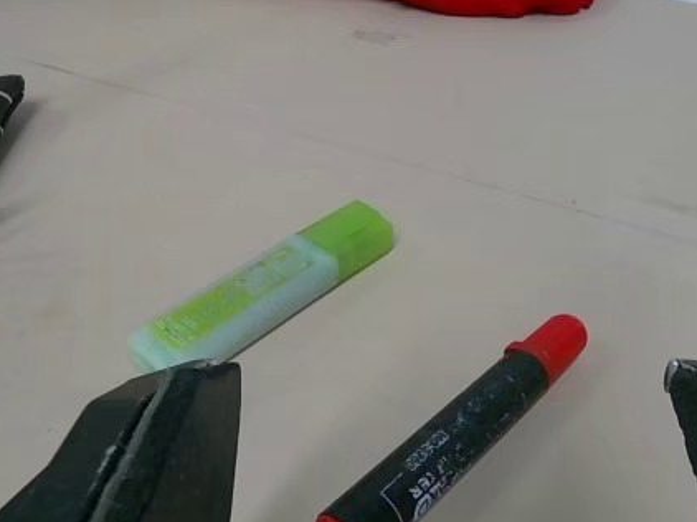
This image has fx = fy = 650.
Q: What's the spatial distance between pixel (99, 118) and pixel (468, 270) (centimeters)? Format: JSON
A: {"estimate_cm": 20.1}
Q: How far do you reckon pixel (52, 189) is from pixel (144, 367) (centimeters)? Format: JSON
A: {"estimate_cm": 12.0}
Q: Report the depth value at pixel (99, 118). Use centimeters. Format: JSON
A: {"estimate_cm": 33.4}
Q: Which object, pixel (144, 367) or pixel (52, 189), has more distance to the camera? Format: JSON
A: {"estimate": "pixel (52, 189)"}
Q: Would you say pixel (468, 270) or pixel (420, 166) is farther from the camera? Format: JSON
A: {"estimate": "pixel (420, 166)"}
